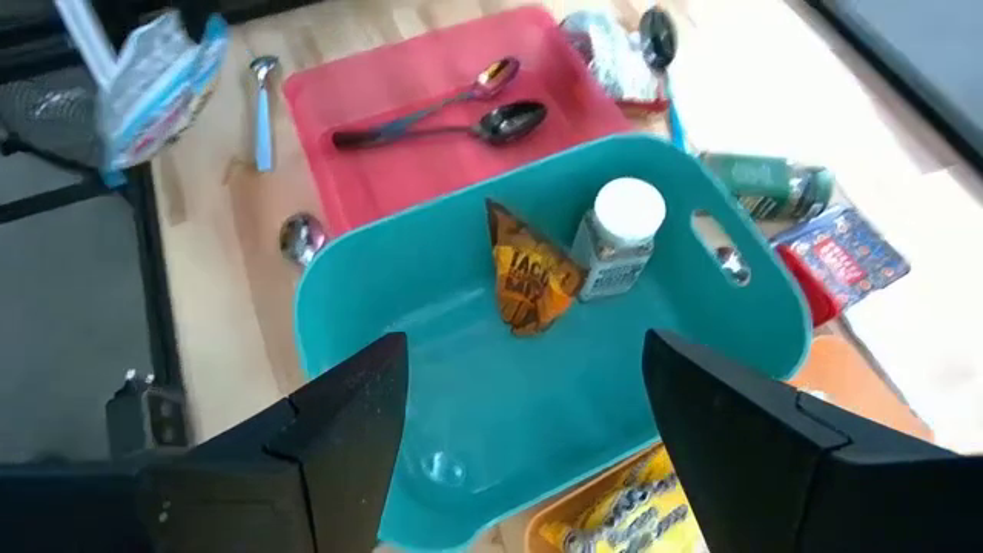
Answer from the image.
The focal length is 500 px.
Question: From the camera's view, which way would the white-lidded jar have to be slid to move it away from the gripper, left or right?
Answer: right

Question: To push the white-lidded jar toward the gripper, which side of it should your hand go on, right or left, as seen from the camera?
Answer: right

